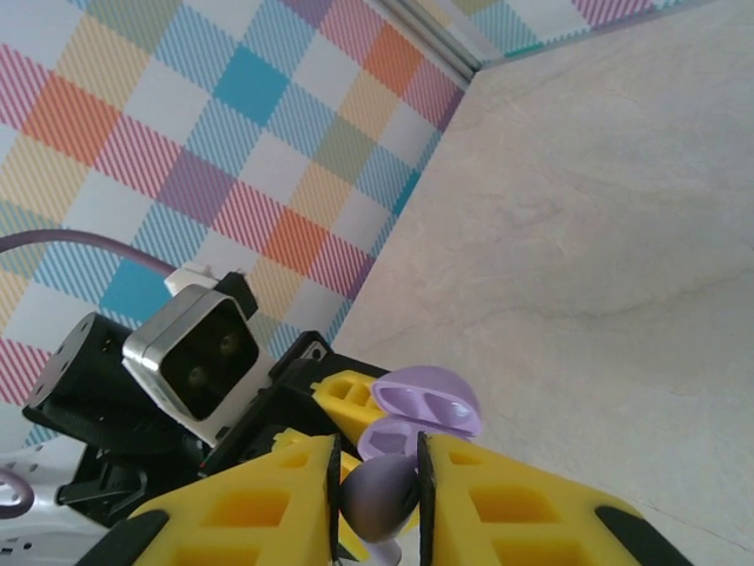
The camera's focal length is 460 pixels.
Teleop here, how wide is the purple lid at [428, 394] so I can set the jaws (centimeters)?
Best guess: 2.1cm.
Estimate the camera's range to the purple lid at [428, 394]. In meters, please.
The depth is 0.166m.
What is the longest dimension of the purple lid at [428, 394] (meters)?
Somewhere around 0.039m.
